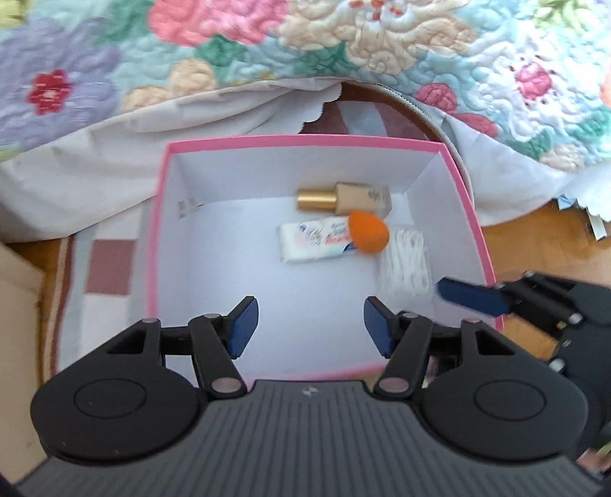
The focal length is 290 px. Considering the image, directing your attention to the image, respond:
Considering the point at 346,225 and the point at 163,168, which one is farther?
the point at 346,225

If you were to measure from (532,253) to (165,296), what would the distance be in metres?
0.541

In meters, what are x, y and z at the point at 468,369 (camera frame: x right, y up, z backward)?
(0.042, -0.035, -0.060)

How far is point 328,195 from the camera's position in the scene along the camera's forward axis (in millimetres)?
317

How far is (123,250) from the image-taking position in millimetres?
281

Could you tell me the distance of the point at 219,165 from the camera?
26.2cm

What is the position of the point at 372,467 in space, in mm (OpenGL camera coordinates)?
(11, -41, -37)

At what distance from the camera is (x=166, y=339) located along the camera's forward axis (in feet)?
0.278

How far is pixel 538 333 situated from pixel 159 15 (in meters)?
0.636

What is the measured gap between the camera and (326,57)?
221 mm

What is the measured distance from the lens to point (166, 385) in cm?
5.6

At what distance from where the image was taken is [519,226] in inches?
16.02

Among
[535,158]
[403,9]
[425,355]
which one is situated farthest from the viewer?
[535,158]

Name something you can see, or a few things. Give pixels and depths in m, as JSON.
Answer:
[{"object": "flowered quilt", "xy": [382, 42], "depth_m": 0.191}, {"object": "open pink box", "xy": [470, 215], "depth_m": 0.246}, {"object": "patterned rug", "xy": [111, 268], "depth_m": 0.270}]

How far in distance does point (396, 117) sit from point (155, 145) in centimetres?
27.2

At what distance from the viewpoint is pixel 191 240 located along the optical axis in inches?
11.58

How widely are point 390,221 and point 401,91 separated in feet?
0.521

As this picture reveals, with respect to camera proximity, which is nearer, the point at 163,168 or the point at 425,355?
the point at 425,355
